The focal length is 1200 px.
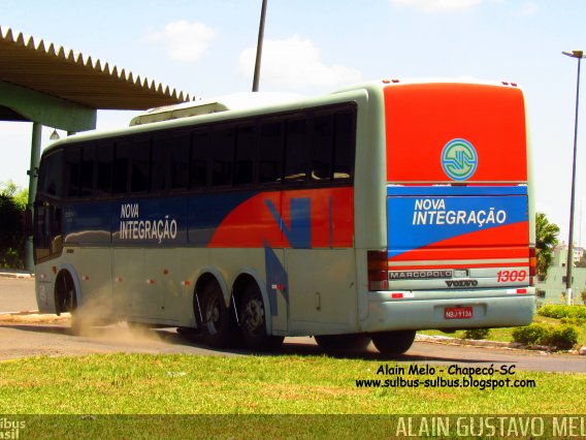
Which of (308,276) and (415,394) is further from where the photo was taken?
(308,276)

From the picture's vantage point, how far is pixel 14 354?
16259mm

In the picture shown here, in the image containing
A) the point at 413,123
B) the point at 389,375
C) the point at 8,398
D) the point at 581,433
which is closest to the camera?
the point at 581,433

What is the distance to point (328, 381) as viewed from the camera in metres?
12.7

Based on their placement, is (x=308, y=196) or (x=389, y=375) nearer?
(x=389, y=375)

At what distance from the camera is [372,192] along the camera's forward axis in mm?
15426

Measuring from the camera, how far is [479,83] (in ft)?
53.6

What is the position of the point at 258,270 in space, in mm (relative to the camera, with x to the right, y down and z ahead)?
(-508, 736, 17621)

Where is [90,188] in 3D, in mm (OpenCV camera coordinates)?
(-3728, -579, 21994)

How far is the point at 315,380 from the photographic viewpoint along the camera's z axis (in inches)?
502

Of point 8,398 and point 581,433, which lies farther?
point 8,398

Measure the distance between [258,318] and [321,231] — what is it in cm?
223

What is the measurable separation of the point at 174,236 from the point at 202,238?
34.5 inches

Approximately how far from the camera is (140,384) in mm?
12094

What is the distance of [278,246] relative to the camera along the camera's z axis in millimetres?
17124

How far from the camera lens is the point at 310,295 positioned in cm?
1657

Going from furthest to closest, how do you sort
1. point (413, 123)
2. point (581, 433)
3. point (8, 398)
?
point (413, 123)
point (8, 398)
point (581, 433)

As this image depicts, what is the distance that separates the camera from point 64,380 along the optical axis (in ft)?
40.8

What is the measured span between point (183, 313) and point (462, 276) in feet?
18.2

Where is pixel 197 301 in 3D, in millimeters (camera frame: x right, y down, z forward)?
(-1534, 1302, 19251)

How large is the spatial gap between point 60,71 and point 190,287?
21465 mm

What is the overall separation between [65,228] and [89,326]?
1.98m

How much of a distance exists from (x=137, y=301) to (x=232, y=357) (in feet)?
20.0
